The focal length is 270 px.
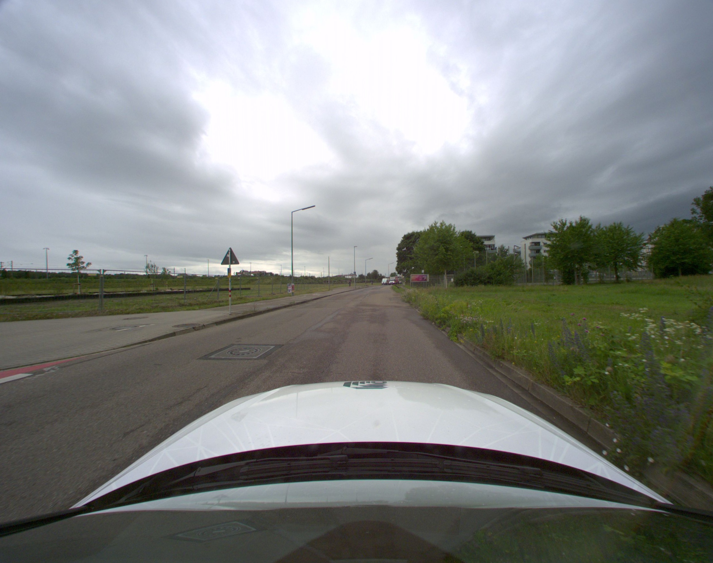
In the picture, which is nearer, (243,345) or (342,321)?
(243,345)

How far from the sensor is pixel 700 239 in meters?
22.0

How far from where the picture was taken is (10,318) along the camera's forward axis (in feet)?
33.9

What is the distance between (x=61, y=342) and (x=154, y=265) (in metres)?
51.0

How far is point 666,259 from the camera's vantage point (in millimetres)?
38616

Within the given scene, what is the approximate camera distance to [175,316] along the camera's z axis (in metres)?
10.6

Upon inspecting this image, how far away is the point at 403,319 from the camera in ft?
34.2

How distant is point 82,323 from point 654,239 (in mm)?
63117

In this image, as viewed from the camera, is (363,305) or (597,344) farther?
(363,305)

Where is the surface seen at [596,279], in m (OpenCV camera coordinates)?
(39.74, -0.06, 45.12)

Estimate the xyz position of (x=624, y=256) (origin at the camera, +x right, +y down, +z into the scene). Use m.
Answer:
(40.55, -3.53, 41.20)

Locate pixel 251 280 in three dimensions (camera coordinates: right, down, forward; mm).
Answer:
(-9983, 75, 24253)

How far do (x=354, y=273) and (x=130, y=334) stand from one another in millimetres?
48682

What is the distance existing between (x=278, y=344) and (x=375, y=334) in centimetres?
263

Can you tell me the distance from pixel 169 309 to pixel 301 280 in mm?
33385

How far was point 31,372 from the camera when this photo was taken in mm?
4424

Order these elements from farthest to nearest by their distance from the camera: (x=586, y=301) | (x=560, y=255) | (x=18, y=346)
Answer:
(x=560, y=255)
(x=586, y=301)
(x=18, y=346)

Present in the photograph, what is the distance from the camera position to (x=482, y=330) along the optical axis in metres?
5.83

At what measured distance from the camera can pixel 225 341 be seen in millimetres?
6625

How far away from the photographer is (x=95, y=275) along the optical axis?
11937 mm

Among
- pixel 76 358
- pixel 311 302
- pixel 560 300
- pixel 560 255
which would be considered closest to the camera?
pixel 76 358

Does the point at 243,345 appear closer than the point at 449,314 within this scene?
Yes

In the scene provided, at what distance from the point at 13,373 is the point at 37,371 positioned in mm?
257
